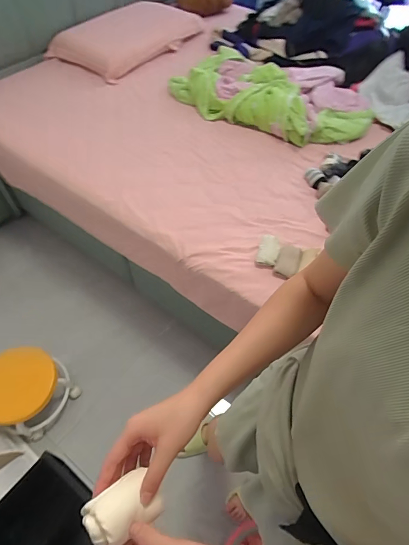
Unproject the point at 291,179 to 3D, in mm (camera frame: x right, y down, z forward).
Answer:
(316, -340, 1244)

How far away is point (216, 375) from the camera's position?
38.6 centimetres

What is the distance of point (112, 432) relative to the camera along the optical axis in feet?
4.474

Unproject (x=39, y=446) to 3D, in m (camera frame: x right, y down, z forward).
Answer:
(-0.593, 0.627, 1.222)

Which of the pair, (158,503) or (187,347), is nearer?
(158,503)

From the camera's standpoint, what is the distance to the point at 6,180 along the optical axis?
4.956ft

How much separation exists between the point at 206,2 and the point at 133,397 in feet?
7.694

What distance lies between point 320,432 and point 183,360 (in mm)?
1186

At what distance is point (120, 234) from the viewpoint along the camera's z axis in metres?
1.241

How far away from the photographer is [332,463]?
13.03 inches

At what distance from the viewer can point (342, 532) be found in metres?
0.330

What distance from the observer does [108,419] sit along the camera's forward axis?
1.364m

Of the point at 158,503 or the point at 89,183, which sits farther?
the point at 89,183

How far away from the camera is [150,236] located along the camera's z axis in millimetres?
1083

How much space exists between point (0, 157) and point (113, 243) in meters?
0.609

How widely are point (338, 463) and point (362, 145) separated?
4.299ft

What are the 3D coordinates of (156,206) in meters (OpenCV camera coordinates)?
(-0.157, -0.218, 1.130)

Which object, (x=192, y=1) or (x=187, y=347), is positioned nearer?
(x=187, y=347)

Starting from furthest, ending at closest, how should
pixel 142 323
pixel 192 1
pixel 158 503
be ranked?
1. pixel 192 1
2. pixel 142 323
3. pixel 158 503

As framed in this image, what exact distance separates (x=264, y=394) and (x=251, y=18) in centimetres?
202.3

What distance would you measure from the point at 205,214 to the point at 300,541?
90.3 centimetres

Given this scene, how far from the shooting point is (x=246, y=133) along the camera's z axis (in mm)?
1416

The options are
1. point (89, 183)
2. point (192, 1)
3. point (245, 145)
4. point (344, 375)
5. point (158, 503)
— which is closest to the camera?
point (344, 375)
